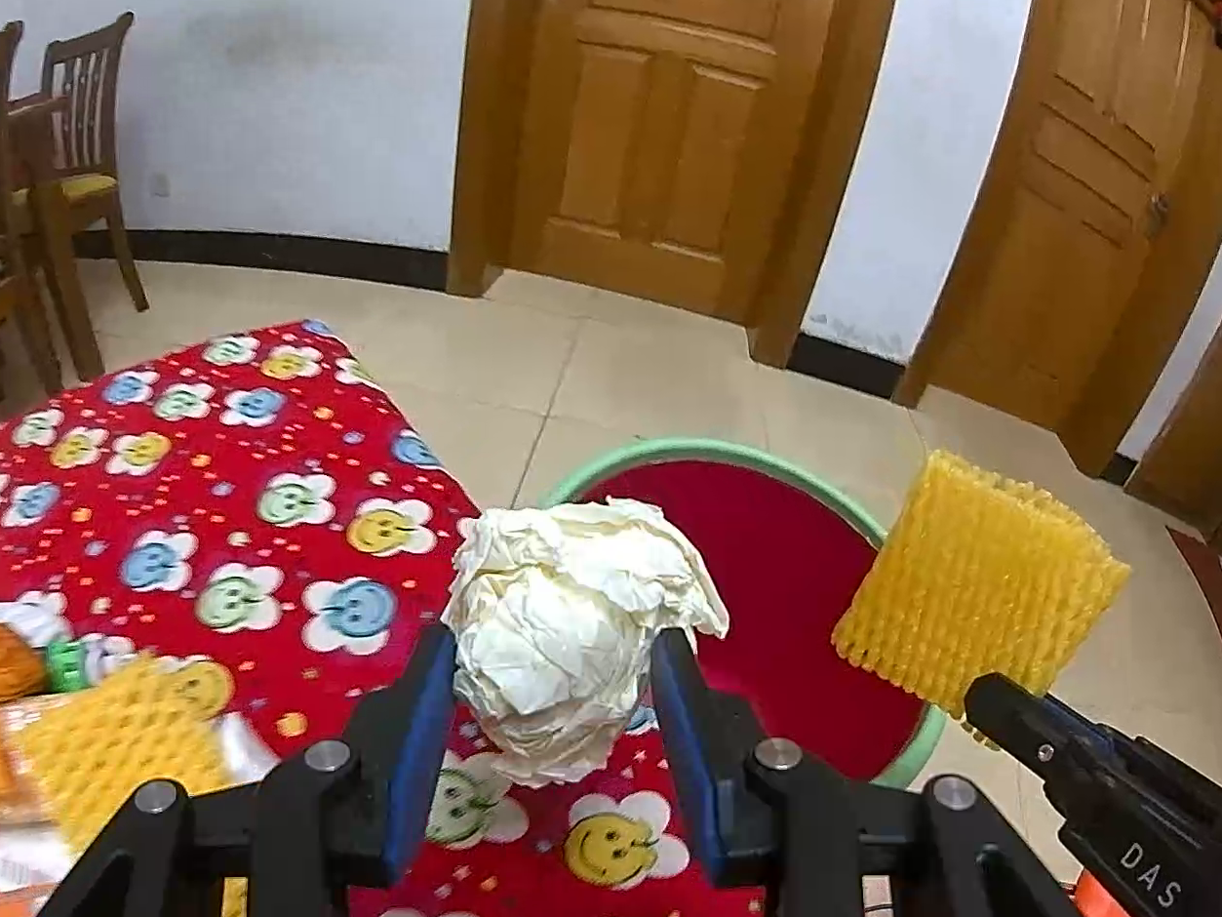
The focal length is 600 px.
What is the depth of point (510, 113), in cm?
139.9
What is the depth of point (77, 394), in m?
0.296
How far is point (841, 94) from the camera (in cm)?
107.4
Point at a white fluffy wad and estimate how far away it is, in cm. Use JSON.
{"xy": [560, 598], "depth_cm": 10.6}
